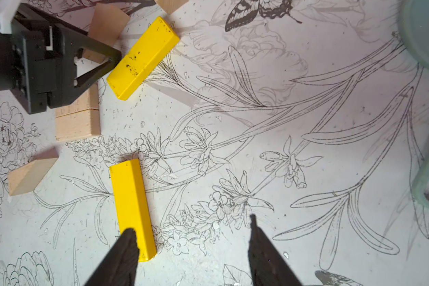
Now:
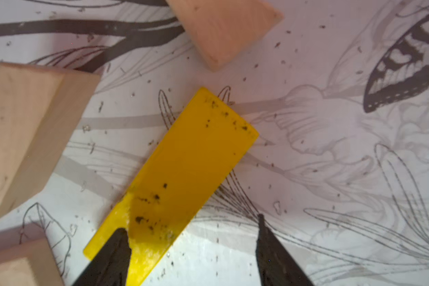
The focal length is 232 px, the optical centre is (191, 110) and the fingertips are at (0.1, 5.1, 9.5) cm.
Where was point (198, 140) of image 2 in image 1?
[153, 35]
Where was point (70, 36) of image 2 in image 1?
[123, 3]
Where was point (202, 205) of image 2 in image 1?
[154, 68]
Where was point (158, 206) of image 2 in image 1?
[135, 61]
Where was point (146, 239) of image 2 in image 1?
[128, 74]
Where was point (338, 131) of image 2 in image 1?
[214, 39]
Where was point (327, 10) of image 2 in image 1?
out of view
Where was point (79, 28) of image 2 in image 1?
[126, 0]
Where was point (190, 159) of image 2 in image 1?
[149, 42]
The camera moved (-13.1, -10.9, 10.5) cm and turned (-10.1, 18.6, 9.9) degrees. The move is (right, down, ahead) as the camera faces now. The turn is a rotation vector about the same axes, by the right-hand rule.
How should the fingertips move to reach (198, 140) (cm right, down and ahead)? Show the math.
Same point in image 1: (153, 35)
Lens distortion: small
Without the rotation = (153, 35) rotated by (10.1, -18.6, -9.9) degrees = (41, -10)
Parallax in x = 41 - 198 = -157 px
Pixels from centre = 41 - 191 = -150 px
Depth = (focal length × move right - pixels from centre × move ahead) / parallax = (232 × (-13.1) - (-150) × 10.5) / (-157) = (-3039.2 - (-1575)) / (-157) = -1464.2 / (-157) = 9.3 cm
Right of the camera = (x - centre x) × depth / focal length = (198 - 191) × 9.3 / 232 = 0.3 cm
Down from the camera = (y - centre y) × depth / focal length = (140 - 110) × 9.3 / 232 = 1.2 cm
From the fingertips = (right, down, depth) - fingertips = (0.3, 1.2, 9.3) - (0.1, 5.1, 9.5) = (0.2, -3.9, -0.2) cm
Would the fingertips close on that exact spot? no
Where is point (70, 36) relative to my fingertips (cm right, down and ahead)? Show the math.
Same point in image 1: (123, 3)
Lens distortion: small, but non-square pixels can throw off triangulation
Estimated depth ≈ 11.0 cm
Right of the camera ≈ -5.8 cm
Down from the camera ≈ -3.3 cm
From the fingertips = (right, down, depth) - fingertips = (-5.8, -3.3, 11.0) - (0.1, 5.1, 9.5) = (-5.9, -8.4, 1.5) cm
Would the fingertips close on that exact spot? no
